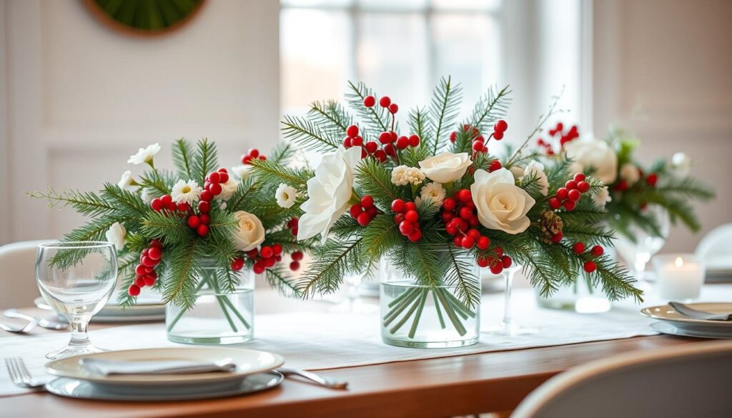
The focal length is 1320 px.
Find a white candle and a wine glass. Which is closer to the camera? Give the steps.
White candle: at (678, 276), depth ≈ 222.4 cm
Wine glass: at (77, 286), depth ≈ 159.8 cm
Depths: 159.8 < 222.4
Answer: wine glass
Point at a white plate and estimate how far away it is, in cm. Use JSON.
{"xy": [161, 393], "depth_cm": 142.3}
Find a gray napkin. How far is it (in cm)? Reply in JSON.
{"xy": [154, 366], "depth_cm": 146.9}
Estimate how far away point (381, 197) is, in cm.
168.3
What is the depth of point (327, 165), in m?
1.66
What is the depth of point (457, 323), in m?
1.74
